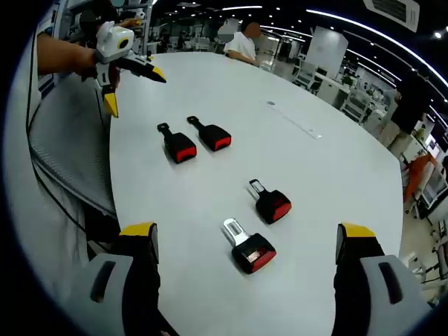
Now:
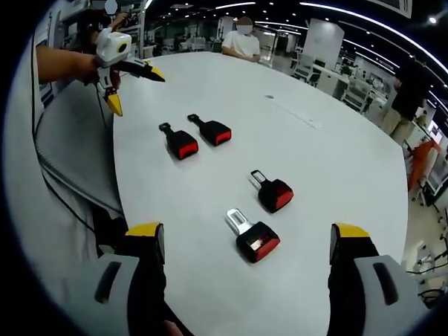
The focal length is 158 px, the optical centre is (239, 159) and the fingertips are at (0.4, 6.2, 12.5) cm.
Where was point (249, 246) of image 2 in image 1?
[245, 257]
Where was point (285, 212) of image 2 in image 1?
[282, 224]
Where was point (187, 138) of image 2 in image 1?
[186, 141]
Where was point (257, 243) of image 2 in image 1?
[253, 255]
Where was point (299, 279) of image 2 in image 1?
[295, 290]
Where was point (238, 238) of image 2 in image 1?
[234, 249]
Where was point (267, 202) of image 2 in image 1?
[264, 213]
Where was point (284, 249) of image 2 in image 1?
[280, 261]
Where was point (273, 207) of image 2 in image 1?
[271, 219]
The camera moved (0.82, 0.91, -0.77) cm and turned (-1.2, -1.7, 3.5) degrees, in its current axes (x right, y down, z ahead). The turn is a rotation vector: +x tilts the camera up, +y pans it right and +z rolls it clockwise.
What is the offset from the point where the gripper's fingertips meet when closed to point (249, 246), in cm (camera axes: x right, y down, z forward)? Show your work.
In image 1: (245, 257)
Lens distortion: too large to triangulate
Depth by eye ≈ 19.1 cm
Right of the camera ≈ 1.3 cm
Down from the camera ≈ 11.7 cm
From the fingertips = (right, down, depth) − fingertips = (1.3, 11.7, 19.1) − (0.4, 6.2, 12.5) = (0.9, 5.5, 6.6) cm
If I closed now, would that point be between the fingertips? no
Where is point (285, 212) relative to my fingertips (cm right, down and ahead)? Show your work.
In image 1: (282, 224)
Lens distortion: small
Corrected for the turn = (282, 224) rotated by (1.2, 1.7, -3.5) degrees = (291, 218)
Disparity in x = 291 − 285 = 6 px, too small to triangulate
Depth by eye ≈ 27.2 cm
Right of the camera ≈ 8.6 cm
Down from the camera ≈ 9.9 cm
From the fingertips = (right, down, depth) − fingertips = (8.6, 9.9, 27.2) − (0.4, 6.2, 12.5) = (8.2, 3.7, 14.7) cm
If I closed now, would that point be between the fingertips? no
